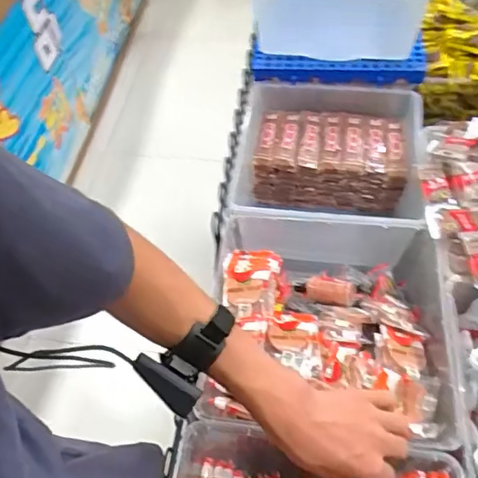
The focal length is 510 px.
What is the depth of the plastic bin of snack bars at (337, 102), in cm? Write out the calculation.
Edges: (237, 152), (420, 152)
Actual size ≈ 30.7 cm
Size in pixels = 420 − 237 = 183 px
Depth = focal length × actual size / size in pixels = 510 × 30.7 / 183 = 85.6 cm
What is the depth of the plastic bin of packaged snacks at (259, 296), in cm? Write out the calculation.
Edges: (216, 295), (452, 296)
Actual size ≈ 32.8 cm
Size in pixels = √((452 − 216)² + (296 − 295)²) = 236 px
Depth = focal length × actual size / size in pixels = 510 × 32.8 / 236 = 70.9 cm
